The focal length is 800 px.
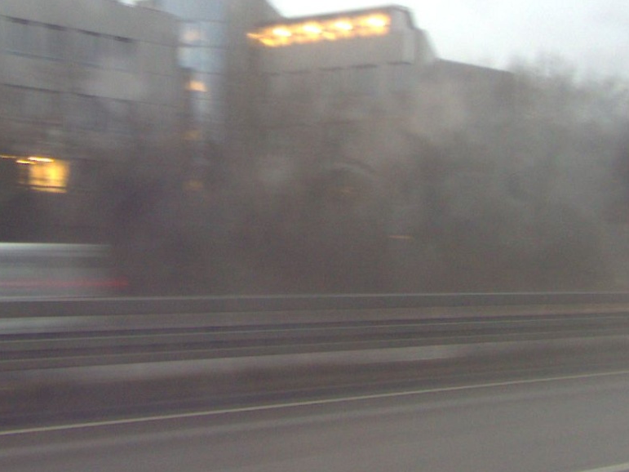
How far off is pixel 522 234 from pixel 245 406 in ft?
123

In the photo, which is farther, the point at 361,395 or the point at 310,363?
the point at 310,363

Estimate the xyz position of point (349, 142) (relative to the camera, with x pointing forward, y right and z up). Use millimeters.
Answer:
(39864, 1522, 4286)

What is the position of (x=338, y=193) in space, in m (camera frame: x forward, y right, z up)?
(40.51, 1.02, 1.96)

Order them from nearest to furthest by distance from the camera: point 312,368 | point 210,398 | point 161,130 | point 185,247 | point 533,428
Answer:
point 533,428 → point 210,398 → point 312,368 → point 161,130 → point 185,247

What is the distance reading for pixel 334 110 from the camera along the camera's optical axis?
41120 millimetres

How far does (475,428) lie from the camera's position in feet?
26.4

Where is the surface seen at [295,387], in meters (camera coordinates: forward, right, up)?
(10.18, -0.25, -1.81)

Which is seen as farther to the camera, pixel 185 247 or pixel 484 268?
pixel 484 268

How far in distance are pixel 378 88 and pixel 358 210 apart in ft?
79.9

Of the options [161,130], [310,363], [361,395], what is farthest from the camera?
[161,130]

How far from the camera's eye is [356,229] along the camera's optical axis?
128 feet

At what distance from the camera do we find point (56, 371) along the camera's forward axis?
9336 mm

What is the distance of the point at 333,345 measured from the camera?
37.9ft

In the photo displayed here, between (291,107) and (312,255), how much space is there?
6696 mm

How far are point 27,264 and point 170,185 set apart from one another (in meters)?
20.6

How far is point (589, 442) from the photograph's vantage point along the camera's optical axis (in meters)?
7.63

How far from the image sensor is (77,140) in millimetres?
33968

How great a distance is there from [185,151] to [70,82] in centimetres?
556

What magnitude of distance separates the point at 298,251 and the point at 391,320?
91.1 feet

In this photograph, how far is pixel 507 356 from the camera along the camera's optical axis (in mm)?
13522

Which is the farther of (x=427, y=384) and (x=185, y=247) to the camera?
(x=185, y=247)

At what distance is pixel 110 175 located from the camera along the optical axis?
31.9 meters
